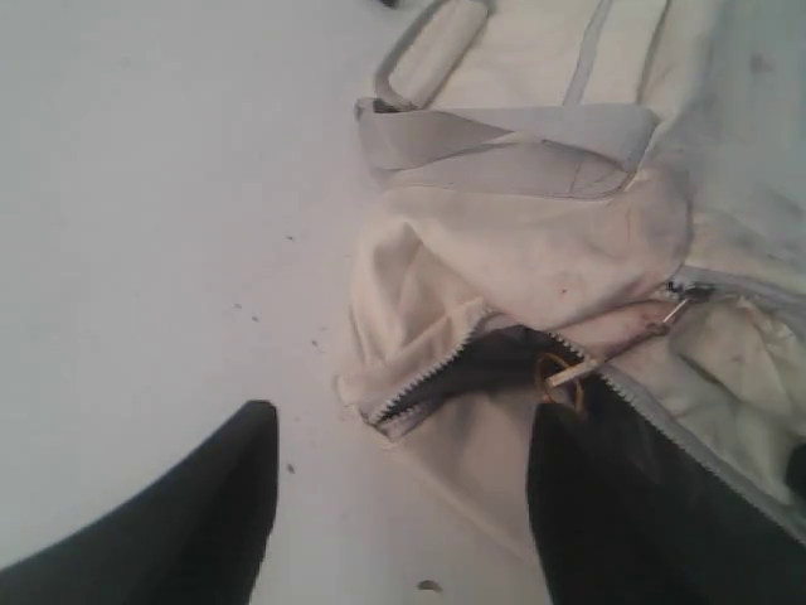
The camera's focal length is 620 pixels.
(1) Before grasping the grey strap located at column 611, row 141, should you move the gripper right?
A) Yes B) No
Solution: A
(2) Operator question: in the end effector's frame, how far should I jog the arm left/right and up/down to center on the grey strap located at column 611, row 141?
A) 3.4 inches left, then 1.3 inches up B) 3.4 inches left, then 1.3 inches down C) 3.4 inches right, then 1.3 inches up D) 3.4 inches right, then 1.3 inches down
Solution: C
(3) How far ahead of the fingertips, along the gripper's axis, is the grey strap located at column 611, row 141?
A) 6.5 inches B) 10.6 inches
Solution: A
